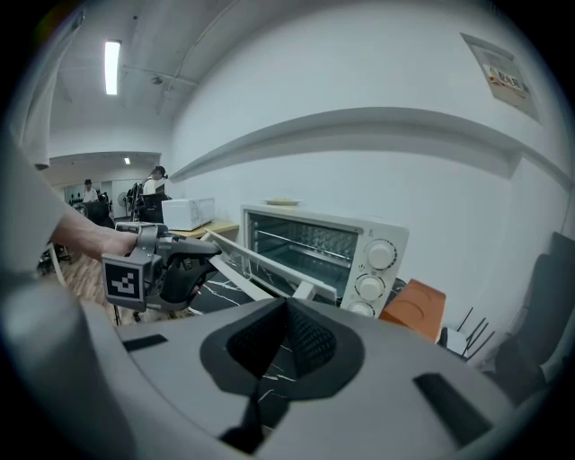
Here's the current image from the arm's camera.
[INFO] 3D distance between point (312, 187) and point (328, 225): 63 cm
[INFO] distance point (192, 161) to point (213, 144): 60 cm
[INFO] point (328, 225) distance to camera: 25 cm
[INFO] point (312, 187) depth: 82 cm
